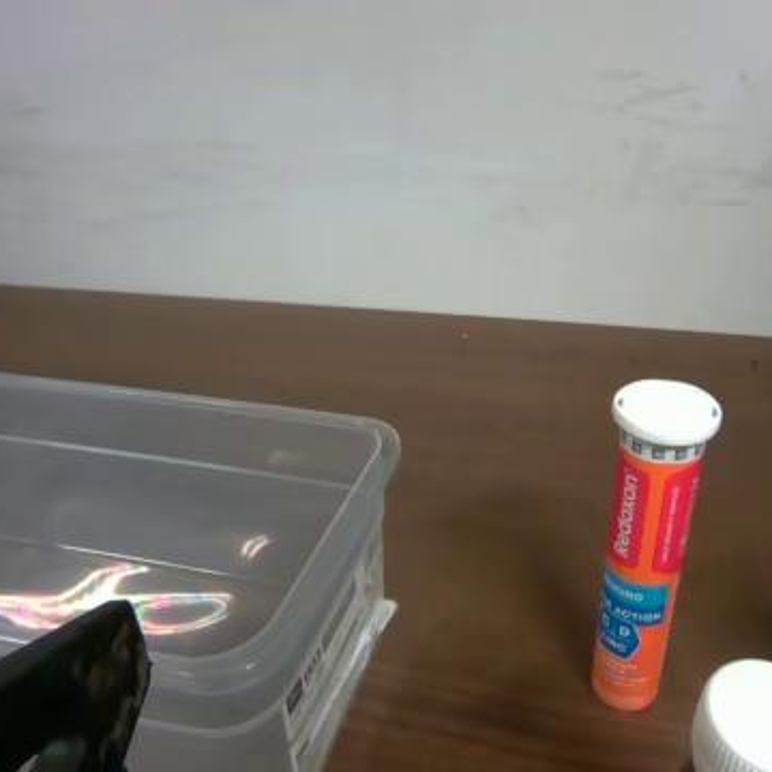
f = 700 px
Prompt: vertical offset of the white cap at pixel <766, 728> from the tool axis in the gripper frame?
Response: 58 millimeters down.

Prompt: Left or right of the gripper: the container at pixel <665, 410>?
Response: Right.

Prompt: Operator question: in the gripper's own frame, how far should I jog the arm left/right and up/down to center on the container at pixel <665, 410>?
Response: 58 millimeters right, then 29 millimeters down.

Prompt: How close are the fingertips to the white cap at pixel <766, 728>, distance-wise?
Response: 91 millimeters.

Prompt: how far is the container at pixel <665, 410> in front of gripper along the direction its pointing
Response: 127 millimeters.

